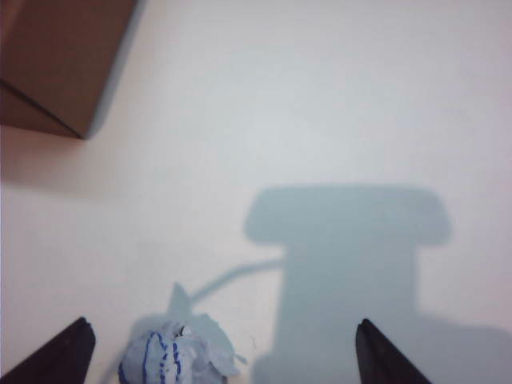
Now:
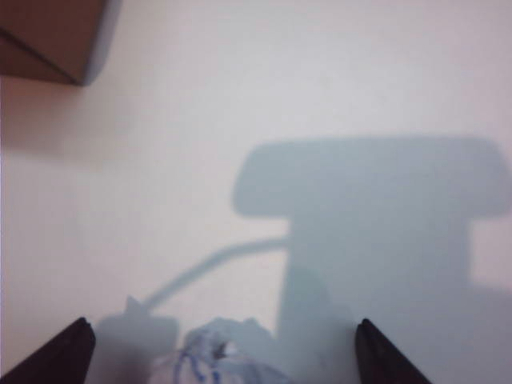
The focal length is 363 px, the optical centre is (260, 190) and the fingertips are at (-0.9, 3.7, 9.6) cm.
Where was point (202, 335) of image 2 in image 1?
[168, 323]
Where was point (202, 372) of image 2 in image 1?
[165, 343]
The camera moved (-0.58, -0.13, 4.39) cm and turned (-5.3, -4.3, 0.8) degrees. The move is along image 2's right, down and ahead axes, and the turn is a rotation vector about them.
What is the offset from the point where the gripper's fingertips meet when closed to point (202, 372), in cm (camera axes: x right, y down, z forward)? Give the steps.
Same point in image 1: (165, 343)
Lens distortion: small
With the camera's turn undone = (165, 343) rotated by (5.3, 4.3, -0.8) degrees = (198, 304)
Disparity in y = 304 − 372 = -68 px
Pixels from centre = 304 − 190 = 114 px
Depth = (focal length × move down − pixels from centre × move ahead) ÷ disparity = (363 × (-0.13) − 114 × 4.39) ÷ (-68) = (-47.19 − 500.46) ÷ (-68) = -547.65 ÷ (-68) = 8.1 cm
Right of the camera = (x − centre x) × depth ÷ focal length = (202 − 260) × 8.1 ÷ 363 = -1.3 cm
Down from the camera = (y − centre y) × depth ÷ focal length = (372 − 190) × 8.1 ÷ 363 = 4.1 cm
From the fingertips = (right, down, depth) − fingertips = (-1.3, 4.1, 8.1) − (-0.9, 3.7, 9.6) = (-0.4, 0.4, -1.5) cm
Between the fingers? yes
